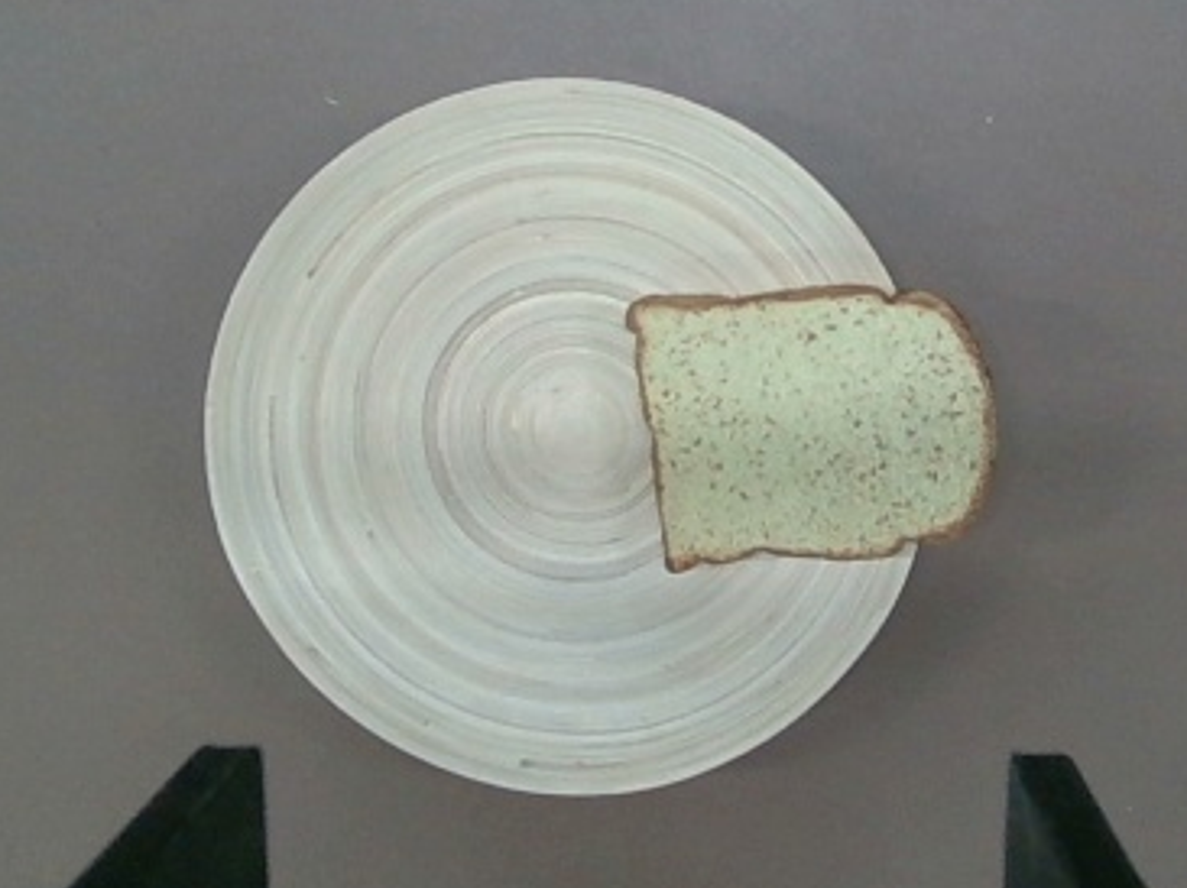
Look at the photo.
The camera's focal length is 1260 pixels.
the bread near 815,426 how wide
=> From the image, the width of the bread near 815,426 is estimated at 14.0 cm.
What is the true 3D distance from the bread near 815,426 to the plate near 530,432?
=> As the crow flies, the bread near 815,426 to the plate near 530,432 is 12.9 cm.
